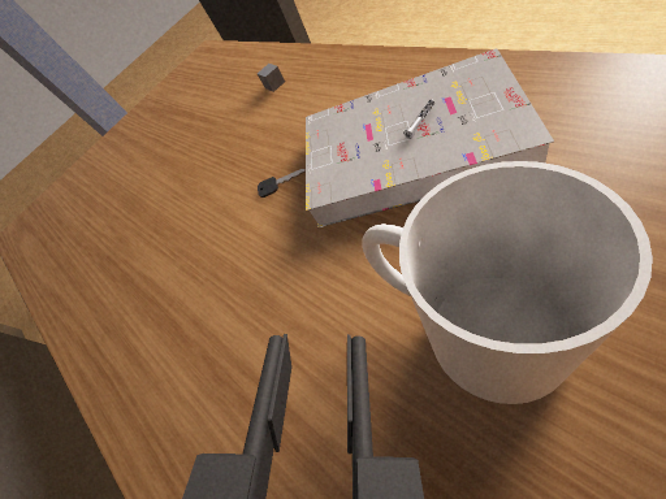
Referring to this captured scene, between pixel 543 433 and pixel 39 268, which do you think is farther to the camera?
pixel 39 268

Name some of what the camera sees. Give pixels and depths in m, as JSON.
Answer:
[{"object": "mug", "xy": [517, 273], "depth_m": 0.214}, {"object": "book", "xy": [444, 144], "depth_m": 0.275}, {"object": "key", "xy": [273, 183], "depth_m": 0.365}, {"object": "block", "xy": [271, 77], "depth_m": 0.459}, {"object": "bolt", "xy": [418, 120], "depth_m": 0.290}]

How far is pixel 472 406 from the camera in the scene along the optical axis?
0.199 metres

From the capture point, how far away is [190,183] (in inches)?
16.83

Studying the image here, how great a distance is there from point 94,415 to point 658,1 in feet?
8.126

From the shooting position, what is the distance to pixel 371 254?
0.193 m

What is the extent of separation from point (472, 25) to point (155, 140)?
2.123m

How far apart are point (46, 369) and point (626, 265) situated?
80.8 cm

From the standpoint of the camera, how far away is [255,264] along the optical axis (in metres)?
0.318

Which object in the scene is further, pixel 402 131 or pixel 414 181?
pixel 402 131

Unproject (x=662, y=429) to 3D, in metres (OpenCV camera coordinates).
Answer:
(0.163, 0.089, 0.166)

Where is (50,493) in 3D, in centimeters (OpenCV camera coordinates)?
(-32.7, 28.2, 38.9)

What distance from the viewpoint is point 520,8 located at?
1.875 m

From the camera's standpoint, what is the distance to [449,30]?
2006 mm

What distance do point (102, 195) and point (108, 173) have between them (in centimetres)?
5.0

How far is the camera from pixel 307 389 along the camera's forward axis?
239mm

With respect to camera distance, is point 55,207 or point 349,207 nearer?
point 349,207

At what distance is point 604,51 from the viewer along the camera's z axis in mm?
1510
